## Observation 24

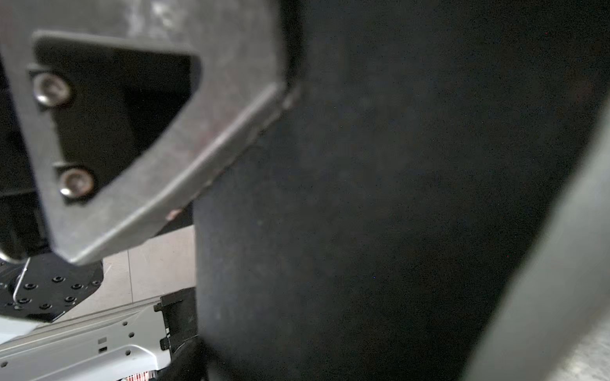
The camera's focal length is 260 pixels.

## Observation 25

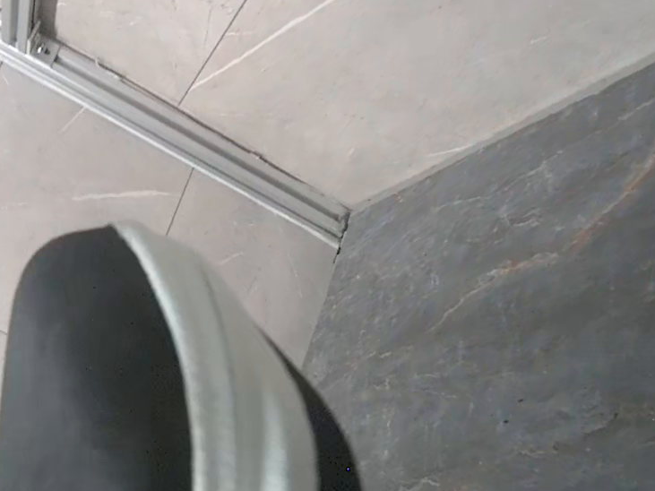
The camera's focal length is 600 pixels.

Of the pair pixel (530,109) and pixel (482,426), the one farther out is pixel (530,109).
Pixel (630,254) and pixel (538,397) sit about nine centimetres from each other.
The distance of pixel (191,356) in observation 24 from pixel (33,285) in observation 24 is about sixteen centimetres.
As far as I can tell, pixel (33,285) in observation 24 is fifteen centimetres from the camera.
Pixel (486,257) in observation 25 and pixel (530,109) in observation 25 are twelve centimetres apart.
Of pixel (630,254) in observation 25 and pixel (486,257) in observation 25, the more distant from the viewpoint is pixel (486,257) in observation 25.
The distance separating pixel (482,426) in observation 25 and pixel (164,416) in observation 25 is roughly thirty-seven centimetres.
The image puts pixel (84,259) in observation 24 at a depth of seven centimetres.
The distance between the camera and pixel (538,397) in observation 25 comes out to thirty-nine centimetres.
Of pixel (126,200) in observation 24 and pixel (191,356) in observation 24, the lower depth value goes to pixel (126,200) in observation 24.
